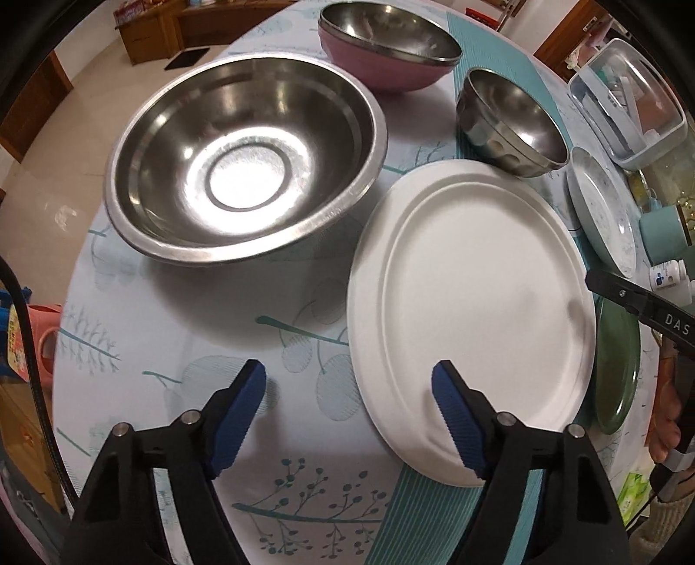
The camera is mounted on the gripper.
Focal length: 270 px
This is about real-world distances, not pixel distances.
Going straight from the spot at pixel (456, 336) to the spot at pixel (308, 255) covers 10.2 cm.
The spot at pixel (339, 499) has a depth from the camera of 12.5 cm.
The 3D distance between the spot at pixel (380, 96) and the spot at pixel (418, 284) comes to 16.9 cm.
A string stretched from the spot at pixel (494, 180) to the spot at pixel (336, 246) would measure 14.4 cm.
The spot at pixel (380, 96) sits 18.4 cm from the camera.
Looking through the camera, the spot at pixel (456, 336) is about 15.5 cm away.
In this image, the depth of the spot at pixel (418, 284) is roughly 15.7 cm.
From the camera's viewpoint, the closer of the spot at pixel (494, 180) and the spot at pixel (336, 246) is the spot at pixel (336, 246).
